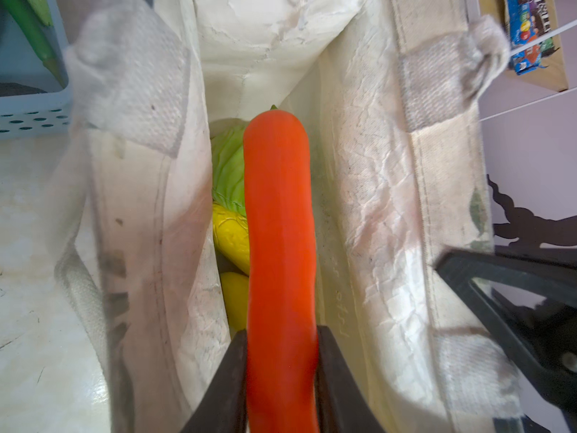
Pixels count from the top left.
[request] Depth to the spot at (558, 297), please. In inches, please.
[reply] 4.5 in
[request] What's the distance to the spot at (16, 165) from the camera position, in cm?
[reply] 20.7 cm
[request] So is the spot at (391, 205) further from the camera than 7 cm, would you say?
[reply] yes
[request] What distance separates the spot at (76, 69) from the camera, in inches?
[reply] 2.2 in
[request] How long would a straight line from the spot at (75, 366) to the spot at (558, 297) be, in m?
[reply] 0.352 m
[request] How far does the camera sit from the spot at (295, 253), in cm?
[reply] 8.3 cm
